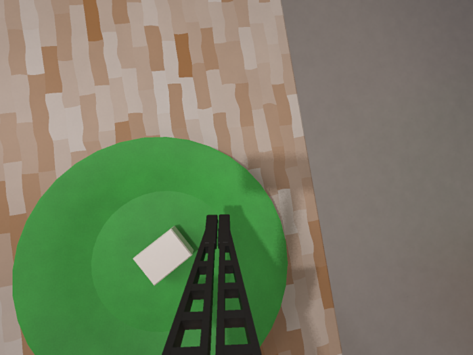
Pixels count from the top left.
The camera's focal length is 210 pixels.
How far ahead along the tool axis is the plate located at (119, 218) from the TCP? Approximately 3.2 cm.
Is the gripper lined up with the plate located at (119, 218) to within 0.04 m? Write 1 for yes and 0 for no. 0
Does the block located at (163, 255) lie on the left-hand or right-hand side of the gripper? Looks like left.
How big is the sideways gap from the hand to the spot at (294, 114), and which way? 8.2 cm right or so.
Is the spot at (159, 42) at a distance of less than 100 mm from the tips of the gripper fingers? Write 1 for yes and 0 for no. 0
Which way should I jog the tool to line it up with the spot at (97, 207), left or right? Left, I think.
